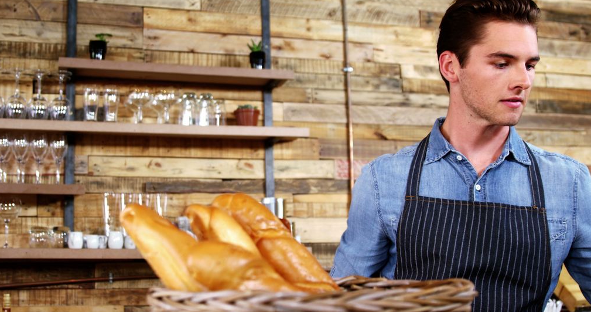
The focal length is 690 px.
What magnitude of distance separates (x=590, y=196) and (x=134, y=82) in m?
2.34

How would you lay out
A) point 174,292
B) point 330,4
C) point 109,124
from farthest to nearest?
point 330,4, point 109,124, point 174,292

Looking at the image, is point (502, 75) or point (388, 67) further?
point (388, 67)

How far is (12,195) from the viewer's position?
3038 mm

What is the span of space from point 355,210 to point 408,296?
83 cm

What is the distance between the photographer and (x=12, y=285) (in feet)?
9.87

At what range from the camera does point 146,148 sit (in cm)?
327

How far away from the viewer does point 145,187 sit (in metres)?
3.25

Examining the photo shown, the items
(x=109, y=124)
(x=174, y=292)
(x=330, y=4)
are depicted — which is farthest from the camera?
(x=330, y=4)

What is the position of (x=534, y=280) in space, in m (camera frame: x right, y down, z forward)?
(0.48, 0.25, 1.39)

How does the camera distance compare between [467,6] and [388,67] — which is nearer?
[467,6]

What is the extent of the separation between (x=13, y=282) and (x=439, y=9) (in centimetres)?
258

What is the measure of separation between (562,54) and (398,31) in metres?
1.01

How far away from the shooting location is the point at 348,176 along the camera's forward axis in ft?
11.7

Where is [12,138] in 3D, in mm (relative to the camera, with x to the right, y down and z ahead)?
(-1229, -77, 3004)

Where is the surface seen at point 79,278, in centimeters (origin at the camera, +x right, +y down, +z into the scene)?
(-97, 55, 312)

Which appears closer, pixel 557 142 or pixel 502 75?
pixel 502 75

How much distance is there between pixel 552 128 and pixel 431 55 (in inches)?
31.9

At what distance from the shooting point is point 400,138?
368 cm

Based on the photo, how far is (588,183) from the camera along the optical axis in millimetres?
1485

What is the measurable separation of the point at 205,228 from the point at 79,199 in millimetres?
2488

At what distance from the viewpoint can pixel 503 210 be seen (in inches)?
56.3

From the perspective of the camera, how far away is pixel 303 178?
350cm
